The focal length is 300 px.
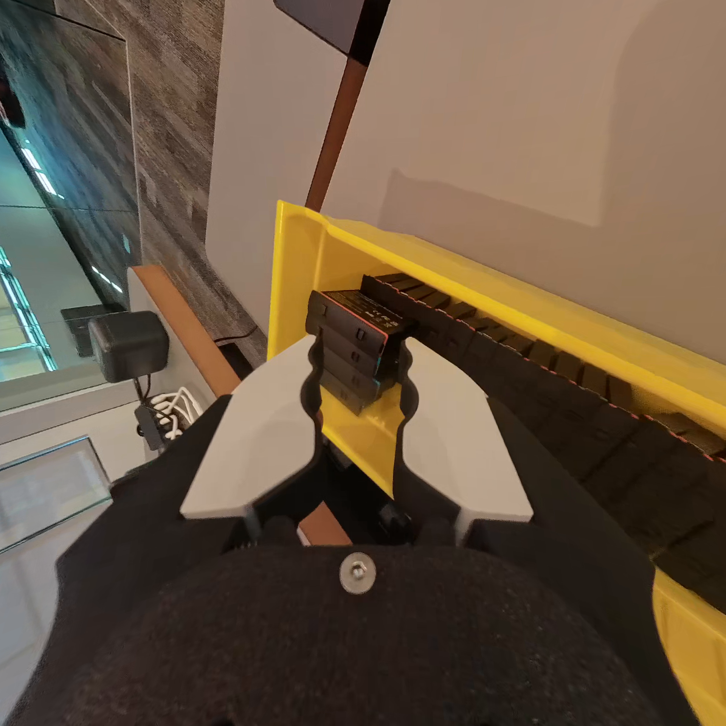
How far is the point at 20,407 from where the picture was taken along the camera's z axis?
289.5cm

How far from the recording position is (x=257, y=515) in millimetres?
62

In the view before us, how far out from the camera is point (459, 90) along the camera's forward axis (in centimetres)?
16.8

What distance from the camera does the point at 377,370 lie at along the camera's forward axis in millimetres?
159

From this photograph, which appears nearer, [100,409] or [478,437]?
[478,437]

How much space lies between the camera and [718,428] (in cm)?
13.8

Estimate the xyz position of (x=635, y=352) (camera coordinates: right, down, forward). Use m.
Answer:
(0.083, -0.003, 0.092)

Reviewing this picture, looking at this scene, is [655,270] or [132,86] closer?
[655,270]

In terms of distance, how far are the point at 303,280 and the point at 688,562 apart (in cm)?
21.7

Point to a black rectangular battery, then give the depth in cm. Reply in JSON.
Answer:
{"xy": [353, 318], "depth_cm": 15.9}

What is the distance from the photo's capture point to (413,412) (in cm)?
9.3

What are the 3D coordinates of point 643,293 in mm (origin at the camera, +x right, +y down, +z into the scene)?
(132, -33, 144)

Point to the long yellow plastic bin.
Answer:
(505, 293)

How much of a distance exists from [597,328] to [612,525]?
0.244 feet

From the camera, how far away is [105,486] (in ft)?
9.830

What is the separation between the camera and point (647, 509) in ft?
0.433

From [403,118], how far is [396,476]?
0.217 m

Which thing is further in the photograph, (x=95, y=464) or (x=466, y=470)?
(x=95, y=464)

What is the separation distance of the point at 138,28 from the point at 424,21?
244.6cm
